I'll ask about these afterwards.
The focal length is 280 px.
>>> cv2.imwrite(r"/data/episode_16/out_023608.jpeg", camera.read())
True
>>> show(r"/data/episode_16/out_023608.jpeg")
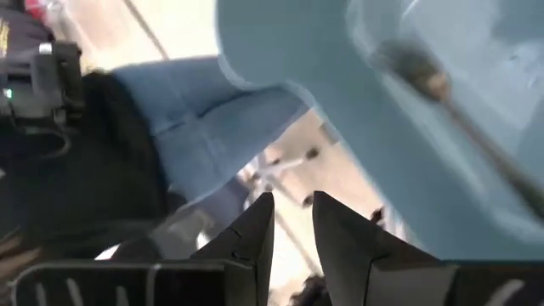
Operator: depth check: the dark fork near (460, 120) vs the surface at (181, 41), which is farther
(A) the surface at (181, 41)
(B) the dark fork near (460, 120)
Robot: (A) the surface at (181, 41)
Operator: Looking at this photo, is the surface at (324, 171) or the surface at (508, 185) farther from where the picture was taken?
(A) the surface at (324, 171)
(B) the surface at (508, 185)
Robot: (A) the surface at (324, 171)
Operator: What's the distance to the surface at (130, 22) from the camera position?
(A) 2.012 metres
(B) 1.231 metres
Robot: (A) 2.012 metres
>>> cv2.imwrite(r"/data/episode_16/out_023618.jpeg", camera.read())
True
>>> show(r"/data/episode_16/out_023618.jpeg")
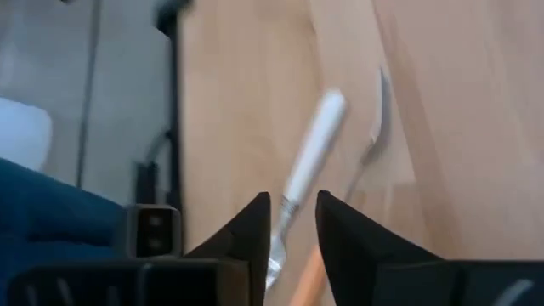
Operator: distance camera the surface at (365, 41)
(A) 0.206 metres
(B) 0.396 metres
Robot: (A) 0.206 metres
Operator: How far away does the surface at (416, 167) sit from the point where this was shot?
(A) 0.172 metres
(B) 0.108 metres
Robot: (A) 0.172 metres
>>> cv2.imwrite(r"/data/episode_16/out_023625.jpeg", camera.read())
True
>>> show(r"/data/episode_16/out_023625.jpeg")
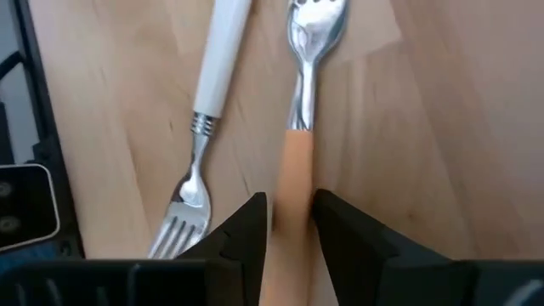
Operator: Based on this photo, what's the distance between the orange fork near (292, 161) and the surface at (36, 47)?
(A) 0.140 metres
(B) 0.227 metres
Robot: (A) 0.140 metres
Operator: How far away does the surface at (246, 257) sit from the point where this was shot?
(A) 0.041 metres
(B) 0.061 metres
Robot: (B) 0.061 metres
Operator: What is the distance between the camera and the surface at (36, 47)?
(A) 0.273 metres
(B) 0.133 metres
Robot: (B) 0.133 metres
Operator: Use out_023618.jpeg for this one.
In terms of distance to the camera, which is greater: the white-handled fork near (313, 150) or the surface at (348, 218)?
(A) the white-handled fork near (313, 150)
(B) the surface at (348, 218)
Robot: (A) the white-handled fork near (313, 150)
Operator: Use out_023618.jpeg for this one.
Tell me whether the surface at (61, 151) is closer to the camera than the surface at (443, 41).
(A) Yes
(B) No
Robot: (B) No
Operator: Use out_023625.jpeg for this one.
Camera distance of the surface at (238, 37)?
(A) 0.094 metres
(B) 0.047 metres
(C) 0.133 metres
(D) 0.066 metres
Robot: (A) 0.094 metres
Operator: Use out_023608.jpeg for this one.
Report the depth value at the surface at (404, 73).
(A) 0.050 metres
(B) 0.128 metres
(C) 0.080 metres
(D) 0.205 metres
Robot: (D) 0.205 metres
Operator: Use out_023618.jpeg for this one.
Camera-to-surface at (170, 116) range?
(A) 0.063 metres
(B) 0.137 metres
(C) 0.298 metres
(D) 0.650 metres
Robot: (C) 0.298 metres
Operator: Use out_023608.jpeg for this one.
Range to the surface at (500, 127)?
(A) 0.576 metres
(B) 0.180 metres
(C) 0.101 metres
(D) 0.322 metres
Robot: (B) 0.180 metres
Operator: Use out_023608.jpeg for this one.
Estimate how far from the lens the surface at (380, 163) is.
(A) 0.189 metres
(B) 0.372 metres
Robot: (A) 0.189 metres
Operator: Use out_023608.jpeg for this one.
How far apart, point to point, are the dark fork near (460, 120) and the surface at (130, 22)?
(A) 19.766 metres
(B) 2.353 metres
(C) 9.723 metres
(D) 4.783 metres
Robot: (B) 2.353 metres
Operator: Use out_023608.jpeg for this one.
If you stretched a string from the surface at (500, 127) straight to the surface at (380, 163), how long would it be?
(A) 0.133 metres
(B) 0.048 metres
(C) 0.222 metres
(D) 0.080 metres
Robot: (D) 0.080 metres
